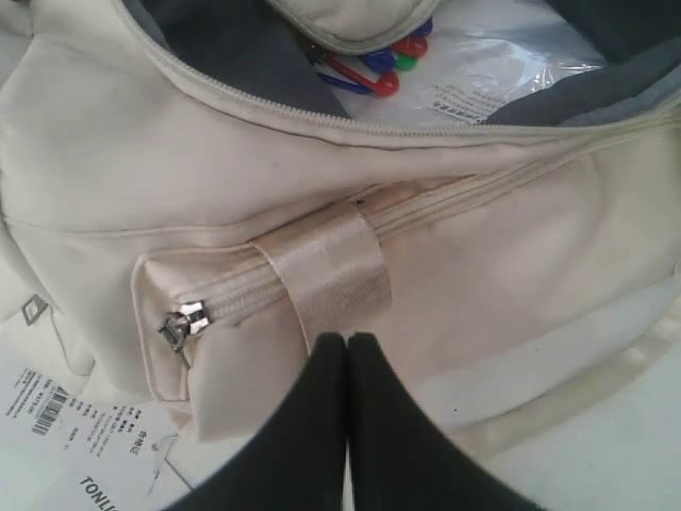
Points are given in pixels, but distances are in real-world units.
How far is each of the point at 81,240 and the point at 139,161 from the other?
1.07 inches

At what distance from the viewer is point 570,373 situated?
0.31 m

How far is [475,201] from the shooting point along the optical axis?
211mm

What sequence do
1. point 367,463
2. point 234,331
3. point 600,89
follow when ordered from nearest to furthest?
point 367,463
point 234,331
point 600,89

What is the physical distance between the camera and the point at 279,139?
0.519ft

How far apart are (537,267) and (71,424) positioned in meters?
0.26

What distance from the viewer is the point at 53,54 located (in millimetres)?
164

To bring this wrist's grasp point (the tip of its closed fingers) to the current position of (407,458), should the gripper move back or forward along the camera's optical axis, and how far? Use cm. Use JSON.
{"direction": "back", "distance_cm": 4.9}

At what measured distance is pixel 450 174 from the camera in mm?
180

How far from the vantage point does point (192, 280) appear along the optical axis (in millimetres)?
146

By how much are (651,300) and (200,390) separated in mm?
284

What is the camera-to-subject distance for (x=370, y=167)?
0.536 ft

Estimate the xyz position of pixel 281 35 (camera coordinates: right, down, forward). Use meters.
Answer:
(-0.026, -0.089, 0.239)

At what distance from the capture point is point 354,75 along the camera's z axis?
0.971ft

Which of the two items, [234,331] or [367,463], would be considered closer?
[367,463]

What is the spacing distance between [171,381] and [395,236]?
97mm

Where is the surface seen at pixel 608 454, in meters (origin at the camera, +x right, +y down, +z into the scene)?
(0.149, 0.123, 0.293)

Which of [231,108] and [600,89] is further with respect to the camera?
[600,89]

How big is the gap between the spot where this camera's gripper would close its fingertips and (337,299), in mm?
47

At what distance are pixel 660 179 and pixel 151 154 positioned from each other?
0.25 m

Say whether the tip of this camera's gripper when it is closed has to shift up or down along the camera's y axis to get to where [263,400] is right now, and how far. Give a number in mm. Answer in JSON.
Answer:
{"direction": "down", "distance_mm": 27}

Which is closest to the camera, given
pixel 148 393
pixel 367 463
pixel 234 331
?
pixel 367 463

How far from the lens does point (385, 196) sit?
7.30 inches

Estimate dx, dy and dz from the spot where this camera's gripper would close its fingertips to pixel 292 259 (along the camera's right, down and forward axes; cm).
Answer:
(-1.6, -2.4, 3.8)

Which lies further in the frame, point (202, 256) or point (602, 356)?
point (602, 356)

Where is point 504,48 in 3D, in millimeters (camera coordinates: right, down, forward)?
(101, -112, 323)

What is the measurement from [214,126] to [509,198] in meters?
0.13
